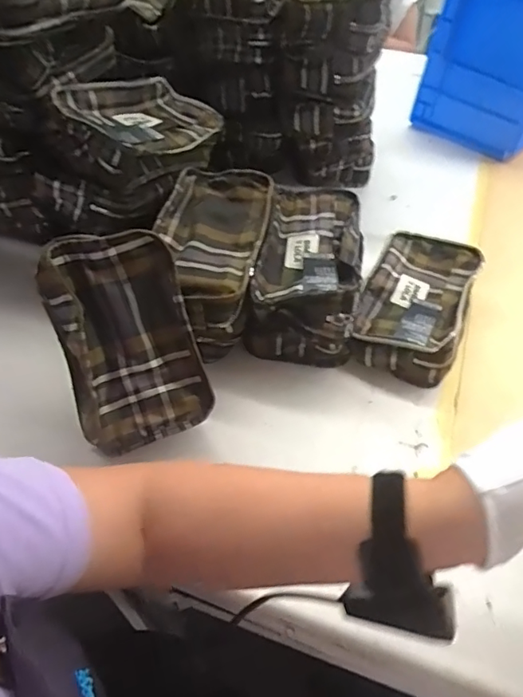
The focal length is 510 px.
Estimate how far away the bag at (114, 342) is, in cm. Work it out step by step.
Edge pixels: (81, 234), (146, 445)
Physical span ~ 20.3 cm
Span in pixels = sqrt((146 - 81)**2 + (445 - 234)**2) = 221 px
Distance from the camera = focal length * physical span / span in pixels = 510 * 20.3 / 221 = 46.8 cm
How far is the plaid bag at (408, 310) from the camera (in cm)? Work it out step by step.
Edge pixels: (438, 238), (399, 379)
Physical span ~ 17.5 cm
Span in pixels = sqrt((438 - 399)**2 + (379 - 238)**2) = 146 px
Distance from the camera = focal length * physical span / span in pixels = 510 * 17.5 / 146 = 61.1 cm
